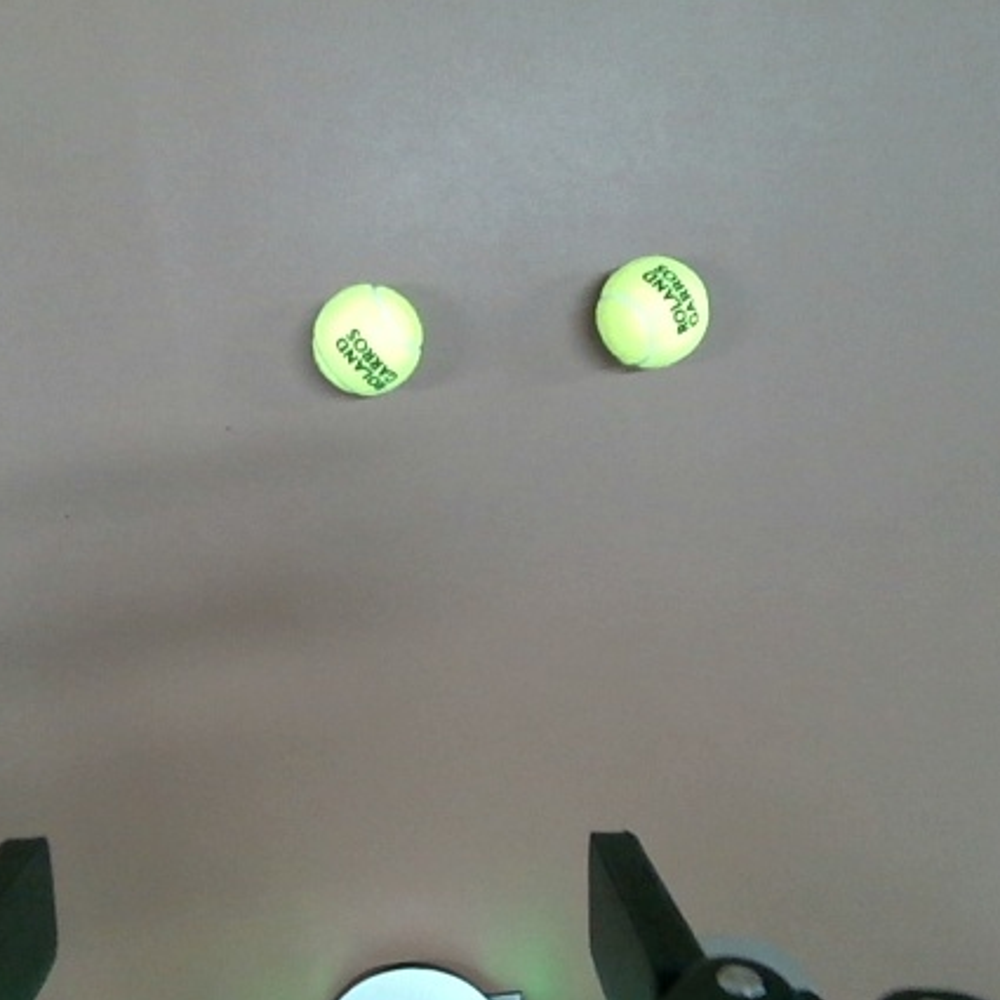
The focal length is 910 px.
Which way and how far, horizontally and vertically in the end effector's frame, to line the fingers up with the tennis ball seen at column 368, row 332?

right: 0.7 cm, up: 12.6 cm

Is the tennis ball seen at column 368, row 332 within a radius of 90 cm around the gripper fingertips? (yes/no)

yes

